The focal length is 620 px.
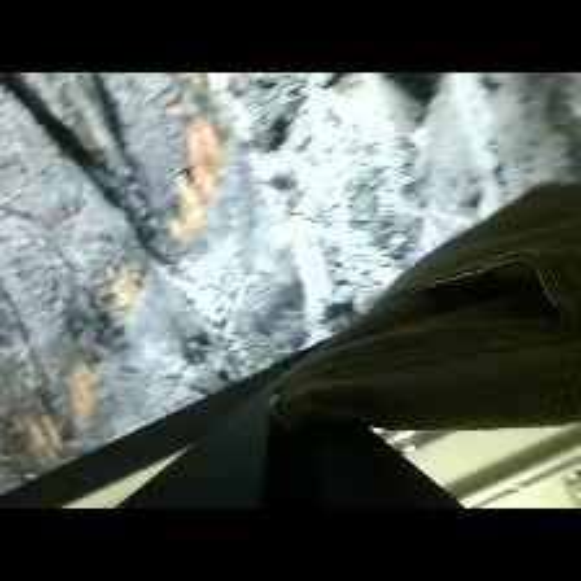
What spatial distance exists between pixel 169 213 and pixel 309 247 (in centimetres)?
11.3

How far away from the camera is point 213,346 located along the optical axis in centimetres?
50.9

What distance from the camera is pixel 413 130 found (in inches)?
18.37

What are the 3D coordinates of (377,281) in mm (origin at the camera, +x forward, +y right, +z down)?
(490, 84, -15)

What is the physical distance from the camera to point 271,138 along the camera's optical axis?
472 mm

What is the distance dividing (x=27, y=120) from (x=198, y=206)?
0.147m

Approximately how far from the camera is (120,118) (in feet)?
1.560

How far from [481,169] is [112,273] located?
0.297m

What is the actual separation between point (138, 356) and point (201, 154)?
172 mm

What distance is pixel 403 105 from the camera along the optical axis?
46.3 cm

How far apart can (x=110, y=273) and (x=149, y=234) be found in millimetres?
46

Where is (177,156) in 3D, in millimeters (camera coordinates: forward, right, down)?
(479, -71, -111)

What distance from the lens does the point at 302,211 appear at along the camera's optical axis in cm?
48.2

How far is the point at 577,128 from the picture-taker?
46.2cm

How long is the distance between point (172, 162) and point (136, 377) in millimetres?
179

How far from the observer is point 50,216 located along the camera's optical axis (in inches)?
19.43

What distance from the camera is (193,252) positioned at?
49.3 cm

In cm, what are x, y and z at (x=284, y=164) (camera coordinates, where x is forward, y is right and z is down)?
(47.5, 1.0, -10.4)
